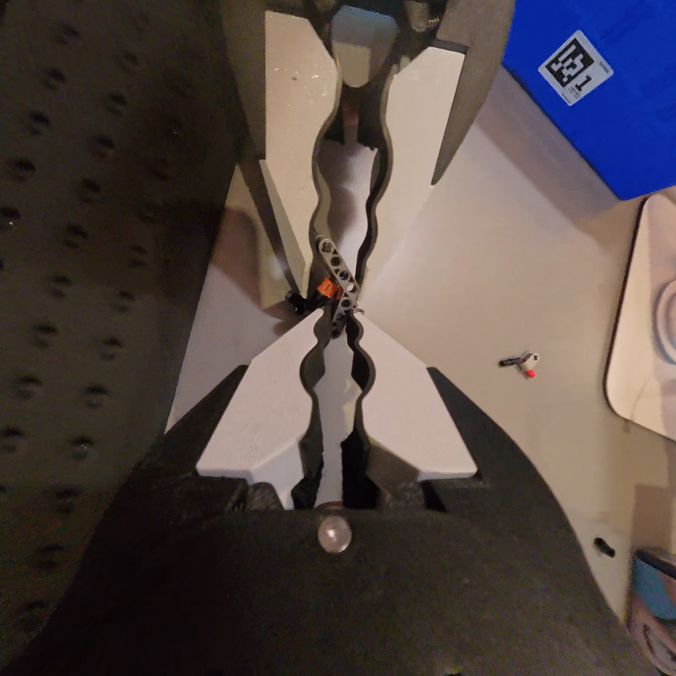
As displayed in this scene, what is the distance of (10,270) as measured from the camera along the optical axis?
0.383 ft

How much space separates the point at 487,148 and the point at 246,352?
0.788 ft

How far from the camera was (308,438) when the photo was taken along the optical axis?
7.1cm

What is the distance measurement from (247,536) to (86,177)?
16.2cm

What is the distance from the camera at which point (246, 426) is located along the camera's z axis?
0.07 m

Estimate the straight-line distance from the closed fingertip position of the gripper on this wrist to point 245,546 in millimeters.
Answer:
117

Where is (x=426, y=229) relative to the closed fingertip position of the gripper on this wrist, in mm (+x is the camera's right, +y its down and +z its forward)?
(63, -63, 51)

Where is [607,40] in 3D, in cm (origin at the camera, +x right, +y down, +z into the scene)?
(17.7, -19.6, 18.6)

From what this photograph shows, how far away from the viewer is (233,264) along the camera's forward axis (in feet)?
0.53

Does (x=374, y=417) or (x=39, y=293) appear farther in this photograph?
(x=39, y=293)

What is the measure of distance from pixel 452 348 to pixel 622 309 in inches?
7.43

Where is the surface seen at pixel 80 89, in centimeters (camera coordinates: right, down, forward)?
(-11.5, -11.1, 12.7)

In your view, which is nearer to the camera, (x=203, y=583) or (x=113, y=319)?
(x=203, y=583)

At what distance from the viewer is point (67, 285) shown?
12.2cm

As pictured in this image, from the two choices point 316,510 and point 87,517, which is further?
point 87,517

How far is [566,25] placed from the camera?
191mm

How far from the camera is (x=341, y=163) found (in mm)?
185

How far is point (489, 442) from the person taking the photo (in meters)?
0.07

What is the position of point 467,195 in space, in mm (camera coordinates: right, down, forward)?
(99, -109, 216)

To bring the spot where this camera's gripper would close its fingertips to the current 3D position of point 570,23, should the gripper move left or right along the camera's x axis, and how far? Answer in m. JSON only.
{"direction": "right", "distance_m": 0.155}

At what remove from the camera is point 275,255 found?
17.0 cm

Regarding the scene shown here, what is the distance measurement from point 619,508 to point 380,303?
29.1 cm

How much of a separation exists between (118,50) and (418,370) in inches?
7.75

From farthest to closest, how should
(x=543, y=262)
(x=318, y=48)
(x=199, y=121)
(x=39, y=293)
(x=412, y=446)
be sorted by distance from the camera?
(x=543, y=262), (x=199, y=121), (x=39, y=293), (x=318, y=48), (x=412, y=446)

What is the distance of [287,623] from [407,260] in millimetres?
192

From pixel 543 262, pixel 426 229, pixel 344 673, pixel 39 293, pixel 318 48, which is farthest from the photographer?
pixel 543 262

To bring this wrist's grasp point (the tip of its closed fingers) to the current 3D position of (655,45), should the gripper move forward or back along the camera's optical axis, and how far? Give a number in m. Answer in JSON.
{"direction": "forward", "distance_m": 0.025}
